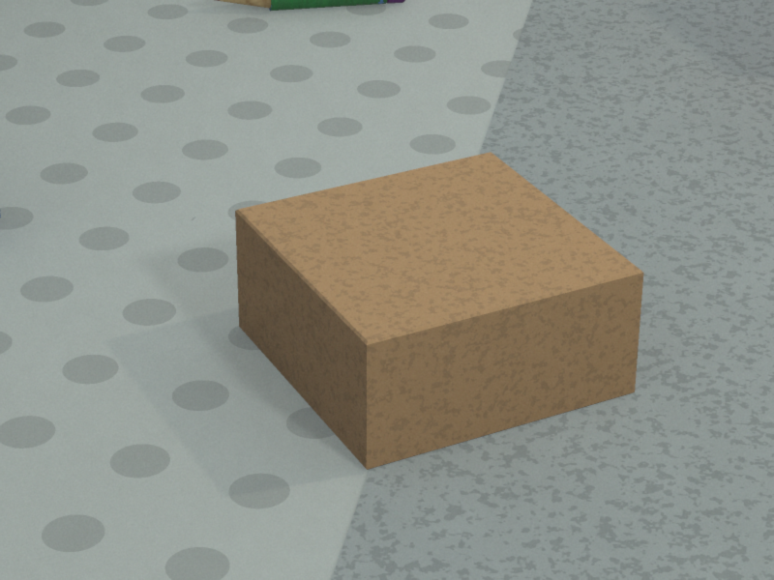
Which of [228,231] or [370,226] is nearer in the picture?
[370,226]

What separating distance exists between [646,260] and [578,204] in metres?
0.05

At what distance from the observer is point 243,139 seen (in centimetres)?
89.3

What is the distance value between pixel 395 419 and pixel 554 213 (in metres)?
0.10

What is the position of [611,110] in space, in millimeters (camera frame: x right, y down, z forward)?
(98, -78, 919)

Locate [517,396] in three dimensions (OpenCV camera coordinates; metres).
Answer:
(0.043, 0.035, 0.694)

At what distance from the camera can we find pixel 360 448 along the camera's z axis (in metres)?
0.68

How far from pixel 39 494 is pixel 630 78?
39.2cm

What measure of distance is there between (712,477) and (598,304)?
0.07 m

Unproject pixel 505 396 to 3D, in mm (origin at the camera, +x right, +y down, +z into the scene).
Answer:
(39, 35, 692)

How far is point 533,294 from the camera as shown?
68.1cm

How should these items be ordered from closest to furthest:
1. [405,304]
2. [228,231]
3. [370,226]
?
1. [405,304]
2. [370,226]
3. [228,231]

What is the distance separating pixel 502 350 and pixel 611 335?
0.04 metres

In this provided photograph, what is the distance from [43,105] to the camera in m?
0.92

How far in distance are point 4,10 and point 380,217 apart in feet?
1.18

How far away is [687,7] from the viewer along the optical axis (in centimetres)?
102.4

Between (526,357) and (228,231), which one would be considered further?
(228,231)

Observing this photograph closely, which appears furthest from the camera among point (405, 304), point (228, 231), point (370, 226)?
point (228, 231)

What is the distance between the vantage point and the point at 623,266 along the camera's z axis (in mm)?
698

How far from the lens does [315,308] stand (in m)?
0.69

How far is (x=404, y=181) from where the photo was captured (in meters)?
0.75

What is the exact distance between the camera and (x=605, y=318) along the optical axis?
0.70 metres
